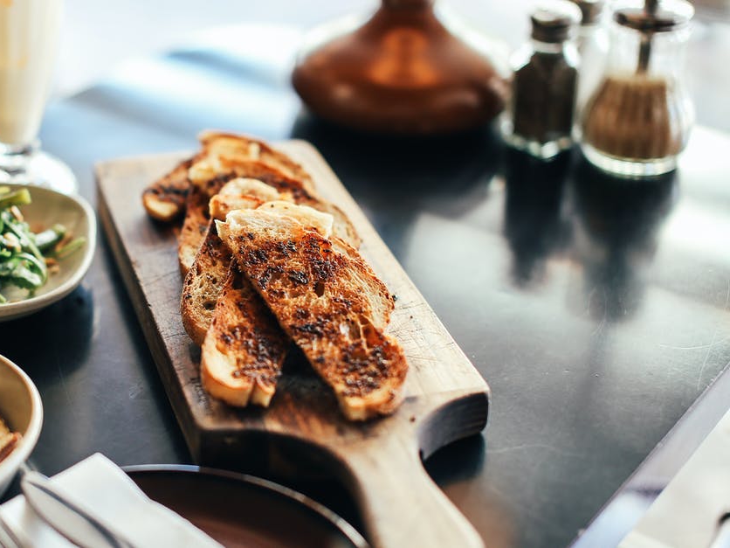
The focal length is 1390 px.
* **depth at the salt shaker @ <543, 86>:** 100cm
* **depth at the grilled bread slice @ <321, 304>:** 75cm
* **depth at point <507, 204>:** 97cm
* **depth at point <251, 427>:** 70cm
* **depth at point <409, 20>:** 103cm
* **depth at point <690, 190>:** 99cm
